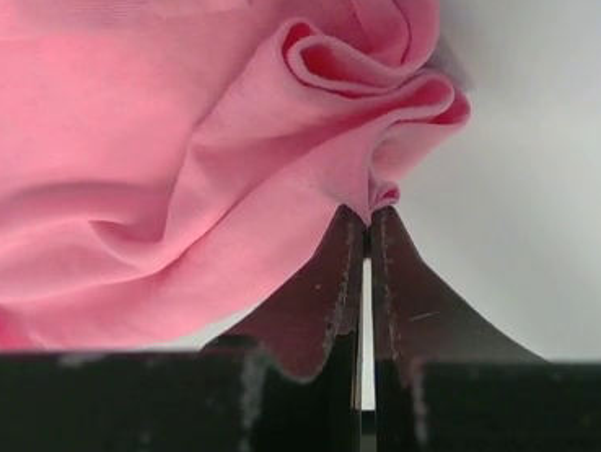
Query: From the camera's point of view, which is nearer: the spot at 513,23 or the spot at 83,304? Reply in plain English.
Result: It looks like the spot at 513,23 is nearer.
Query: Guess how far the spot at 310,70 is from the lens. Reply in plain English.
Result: Roughly 13.9 cm.
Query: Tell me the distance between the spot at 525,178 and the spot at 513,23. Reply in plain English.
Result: My estimate is 5.2 cm.
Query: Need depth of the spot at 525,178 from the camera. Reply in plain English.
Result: Maybe 17.8 cm.
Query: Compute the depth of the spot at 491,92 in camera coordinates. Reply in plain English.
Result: It's 15.9 cm away.
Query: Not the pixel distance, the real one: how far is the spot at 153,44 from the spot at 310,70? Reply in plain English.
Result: It comes to 4.2 cm.
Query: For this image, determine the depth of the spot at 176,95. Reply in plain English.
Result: 16.6 cm, roughly.
